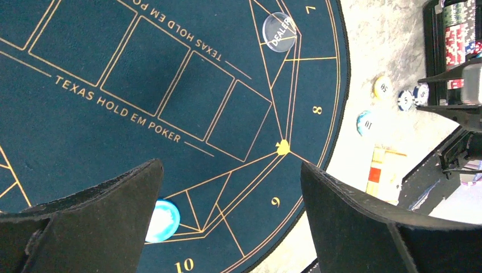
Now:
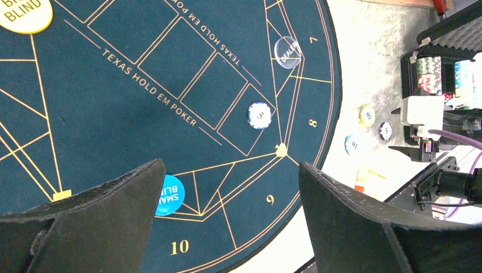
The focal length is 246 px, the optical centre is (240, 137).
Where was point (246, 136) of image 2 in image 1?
[240, 140]
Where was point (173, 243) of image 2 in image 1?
[177, 263]
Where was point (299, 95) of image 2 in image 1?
[298, 81]
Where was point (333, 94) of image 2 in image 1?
[340, 71]
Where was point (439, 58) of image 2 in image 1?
[473, 0]
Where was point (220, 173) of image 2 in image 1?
[217, 186]
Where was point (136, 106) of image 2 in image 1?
[108, 133]
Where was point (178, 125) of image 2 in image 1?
[160, 145]
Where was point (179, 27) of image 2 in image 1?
[141, 29]
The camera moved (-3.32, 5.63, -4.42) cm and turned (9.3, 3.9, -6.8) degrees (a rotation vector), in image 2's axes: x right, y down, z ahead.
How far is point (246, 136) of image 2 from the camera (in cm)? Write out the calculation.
Same point in image 1: (240, 140)
Lens distortion: small
With the camera's turn undone = (240, 140) rotated by (-9.3, -3.9, 6.8) degrees = (220, 179)
Parallax in y = 179 - 136 = 43 px
Pixels from centre = 179 - 137 = 42 px
Depth = (focal length * move down - pixels from centre * move ahead) / parallax = (246 * 5.63 - 42 * (-4.42)) / 43 = (1384.98 - (-185.64)) / 43 = 1570.62 / 43 = 36.5 cm
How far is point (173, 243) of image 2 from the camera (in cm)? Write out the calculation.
Same point in image 1: (177, 263)
Lens distortion: small
With the camera's turn undone = (177, 263) rotated by (-9.3, -3.9, 6.8) degrees = (132, 311)
Parallax in y = 311 - 243 = 68 px
Pixels from centre = 311 - 137 = 174 px
Depth = (focal length * move down - pixels from centre * move ahead) / parallax = (246 * 5.63 - 174 * (-4.42)) / 68 = (1384.98 - (-769.08)) / 68 = 2154.06 / 68 = 31.7 cm
